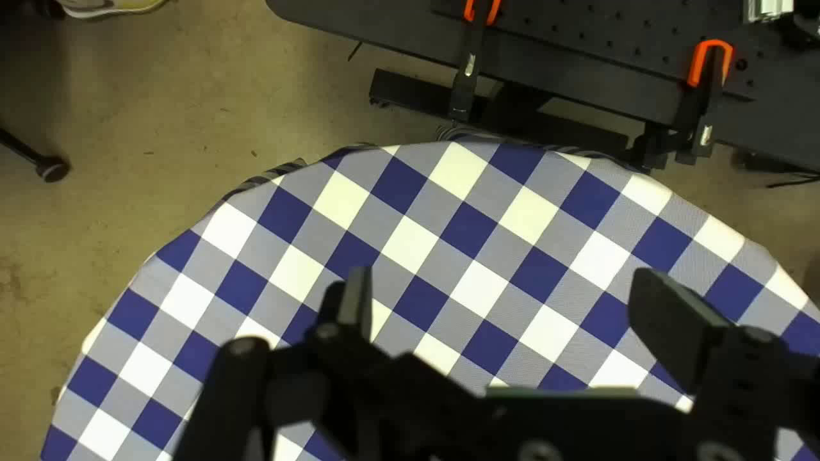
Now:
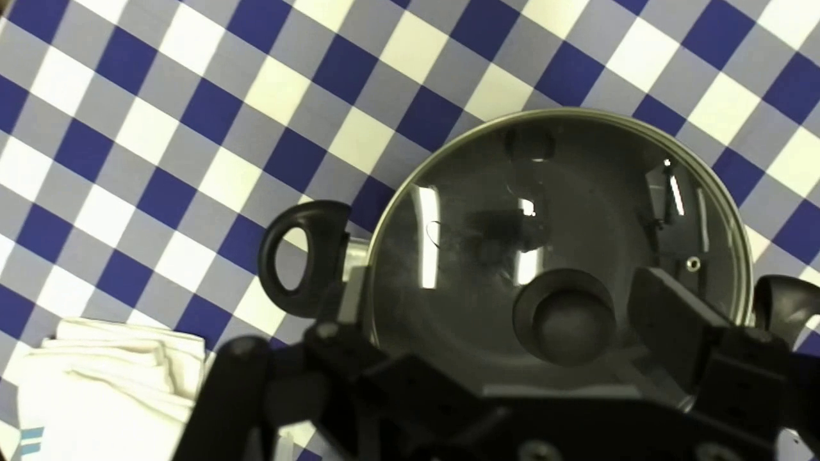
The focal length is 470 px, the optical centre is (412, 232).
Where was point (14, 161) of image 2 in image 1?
[105, 427]
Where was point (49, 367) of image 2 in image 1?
out of view
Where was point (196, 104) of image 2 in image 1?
hidden
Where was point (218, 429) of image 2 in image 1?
on the gripper
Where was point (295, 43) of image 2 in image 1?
hidden
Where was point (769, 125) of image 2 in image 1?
hidden
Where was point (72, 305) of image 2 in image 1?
out of view
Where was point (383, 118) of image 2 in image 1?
hidden
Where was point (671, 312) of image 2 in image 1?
on the gripper
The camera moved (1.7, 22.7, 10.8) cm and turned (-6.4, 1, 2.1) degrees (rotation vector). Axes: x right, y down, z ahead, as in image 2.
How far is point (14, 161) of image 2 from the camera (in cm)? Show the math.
Same point in image 1: (105, 427)
Lens distortion: small
Without the rotation = (105, 427) rotated by (6.4, -1, -2.1) degrees = (112, 381)
Shift in y = 381 - 161 = 220 px
Pixels from centre = 381 - 232 = 149 px
Depth = (focal length * move down - pixels from centre * move ahead) / shift = (470 * 22.7 - 149 * 10.8) / 220 = (10669 - 1609.2) / 220 = 9059.8 / 220 = 41.2 cm
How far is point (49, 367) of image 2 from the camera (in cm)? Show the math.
Same point in image 1: out of view, so can't triangulate
Depth: about 43.2 cm
